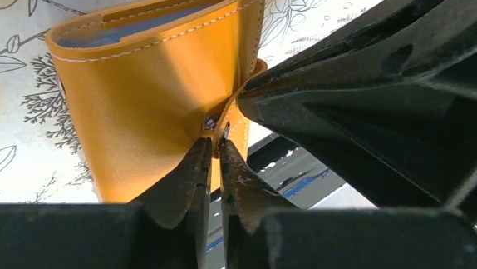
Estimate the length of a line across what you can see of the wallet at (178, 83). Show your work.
Actual size ~ 7.2 cm
Edge pixels: (71, 119), (256, 58)
Size in the image = sqrt((256 - 71)**2 + (119 - 58)**2) = 195 px
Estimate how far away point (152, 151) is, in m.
0.136
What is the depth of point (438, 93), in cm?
8.3
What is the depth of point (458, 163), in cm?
8.9
